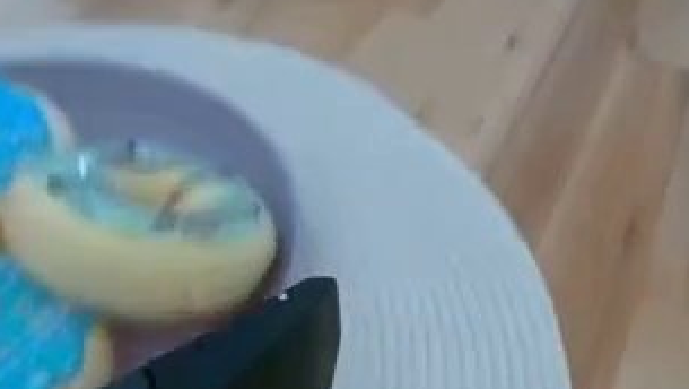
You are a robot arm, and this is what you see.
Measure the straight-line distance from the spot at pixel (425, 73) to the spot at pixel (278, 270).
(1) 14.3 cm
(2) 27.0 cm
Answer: 1
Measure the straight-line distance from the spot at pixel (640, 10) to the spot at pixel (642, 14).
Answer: 0.4 cm
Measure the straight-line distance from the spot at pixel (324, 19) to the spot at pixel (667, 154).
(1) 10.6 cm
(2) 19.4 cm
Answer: 2
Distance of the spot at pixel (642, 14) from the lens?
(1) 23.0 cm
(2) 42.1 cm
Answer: 2
